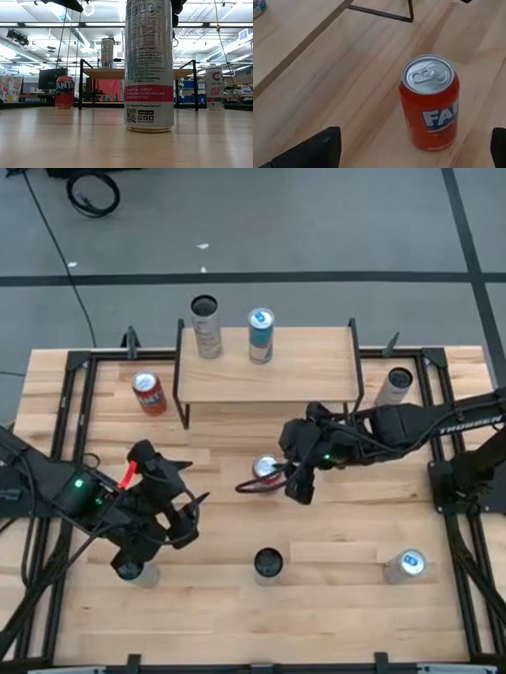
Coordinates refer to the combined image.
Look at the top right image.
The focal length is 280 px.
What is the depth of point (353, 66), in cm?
49.1
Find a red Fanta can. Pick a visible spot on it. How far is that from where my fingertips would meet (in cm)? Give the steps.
Where the fingertips would meet: pixel (418, 142), depth ~ 11.0 cm
Red Fanta can: pixel (429, 103), depth ~ 28.0 cm
Ahead = object depth - fingertip depth = 28.0 - 11.0 = 17.0 cm
Right of the fingertips ~ 2.6 cm
Down from the fingertips ~ -0.8 cm
Distance = sqrt(ahead**2 + right**2 + down**2) = sqrt(17.0**2 + 2.6**2 + (-0.8)**2) = 17.2 cm
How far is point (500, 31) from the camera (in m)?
0.487
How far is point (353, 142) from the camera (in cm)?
39.4
